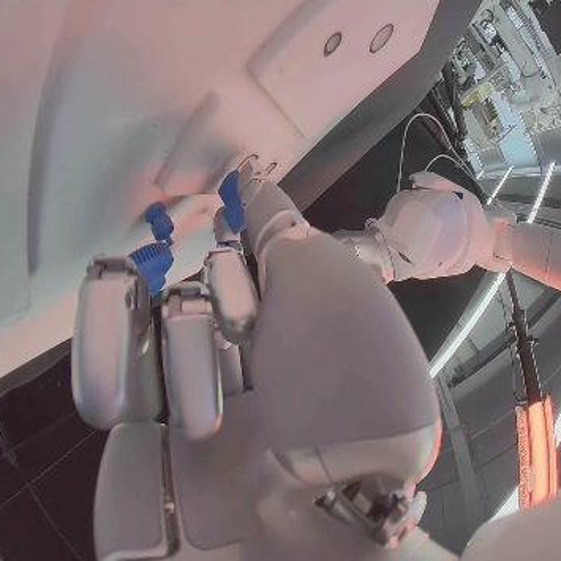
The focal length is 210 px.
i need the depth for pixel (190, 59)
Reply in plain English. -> 0.055 m from the camera.
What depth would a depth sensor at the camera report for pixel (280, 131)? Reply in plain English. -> The camera is 0.140 m from pixel (280, 131).
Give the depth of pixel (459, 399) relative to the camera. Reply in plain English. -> I'd estimate 2.043 m.
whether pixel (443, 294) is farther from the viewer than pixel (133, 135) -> yep
